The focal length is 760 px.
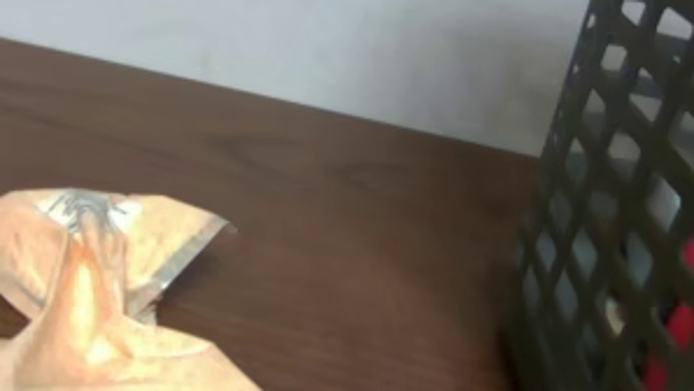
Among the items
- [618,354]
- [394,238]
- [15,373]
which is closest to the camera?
[15,373]

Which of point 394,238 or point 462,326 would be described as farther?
point 394,238

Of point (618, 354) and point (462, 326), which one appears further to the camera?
point (462, 326)

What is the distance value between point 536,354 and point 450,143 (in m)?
0.290

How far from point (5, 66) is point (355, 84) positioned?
271 mm

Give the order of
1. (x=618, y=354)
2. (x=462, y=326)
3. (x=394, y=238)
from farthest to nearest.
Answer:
(x=394, y=238)
(x=462, y=326)
(x=618, y=354)

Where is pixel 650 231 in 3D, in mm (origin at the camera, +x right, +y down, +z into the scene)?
(102, 12, 277)

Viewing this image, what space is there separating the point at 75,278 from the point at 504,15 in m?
0.407

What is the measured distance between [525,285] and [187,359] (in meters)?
0.187

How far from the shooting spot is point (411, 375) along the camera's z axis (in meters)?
0.376

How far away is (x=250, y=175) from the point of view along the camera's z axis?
1.634 feet

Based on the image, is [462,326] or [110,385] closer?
[110,385]

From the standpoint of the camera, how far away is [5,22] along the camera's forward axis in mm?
575

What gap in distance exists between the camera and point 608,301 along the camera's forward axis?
30.6cm

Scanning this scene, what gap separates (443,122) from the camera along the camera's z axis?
63.1 centimetres

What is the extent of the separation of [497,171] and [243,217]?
236 mm

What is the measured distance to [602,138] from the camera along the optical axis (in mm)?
329

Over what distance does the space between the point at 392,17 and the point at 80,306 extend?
14.83 inches

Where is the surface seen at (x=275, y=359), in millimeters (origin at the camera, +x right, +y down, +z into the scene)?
(-35, 78, 357)

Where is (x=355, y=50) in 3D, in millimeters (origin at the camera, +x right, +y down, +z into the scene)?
(4, -113, 599)

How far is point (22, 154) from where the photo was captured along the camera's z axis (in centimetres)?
44.4

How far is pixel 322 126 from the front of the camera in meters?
0.592

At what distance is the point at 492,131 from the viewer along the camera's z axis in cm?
63.7
